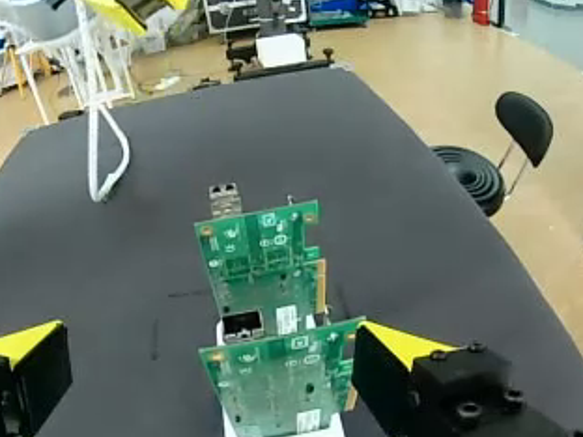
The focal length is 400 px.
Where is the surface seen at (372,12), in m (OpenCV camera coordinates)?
(0.905, -2.076, 3.597)

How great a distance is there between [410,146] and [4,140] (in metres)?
3.063

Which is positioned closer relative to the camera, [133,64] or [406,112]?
[406,112]

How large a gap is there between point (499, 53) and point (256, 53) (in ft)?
6.936

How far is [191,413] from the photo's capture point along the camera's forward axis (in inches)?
10.21

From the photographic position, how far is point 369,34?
10.643 feet

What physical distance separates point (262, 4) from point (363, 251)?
2.273 metres

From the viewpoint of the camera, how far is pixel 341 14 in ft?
11.252

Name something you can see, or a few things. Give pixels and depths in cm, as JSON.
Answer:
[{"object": "cards", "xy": [275, 381], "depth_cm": 16.7}]

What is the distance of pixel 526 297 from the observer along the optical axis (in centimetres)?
31.2

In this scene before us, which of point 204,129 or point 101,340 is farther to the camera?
point 204,129

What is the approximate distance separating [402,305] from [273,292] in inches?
5.46

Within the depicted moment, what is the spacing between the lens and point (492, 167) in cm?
109.7

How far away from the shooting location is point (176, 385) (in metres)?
0.278

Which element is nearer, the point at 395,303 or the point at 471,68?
the point at 395,303

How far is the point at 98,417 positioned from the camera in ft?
0.824

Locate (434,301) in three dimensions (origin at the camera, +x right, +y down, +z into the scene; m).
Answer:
(0.126, 0.073, 0.324)

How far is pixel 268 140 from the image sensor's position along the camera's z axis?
54.4 cm
